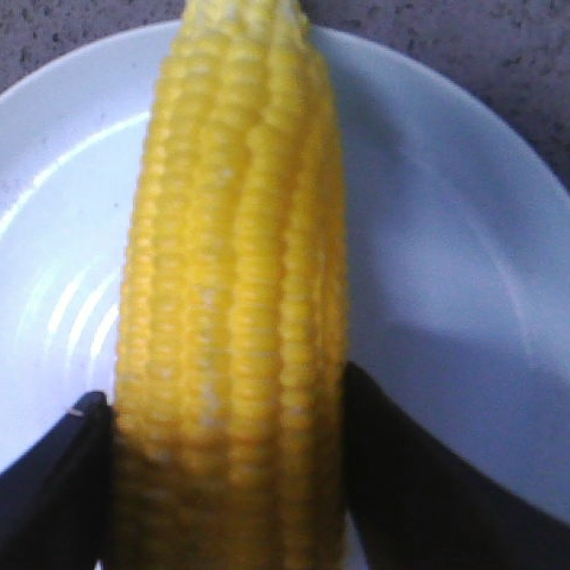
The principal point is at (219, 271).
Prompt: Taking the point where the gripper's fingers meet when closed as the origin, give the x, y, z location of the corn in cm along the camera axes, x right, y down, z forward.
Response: (-0.1, -2.1, -2.0)

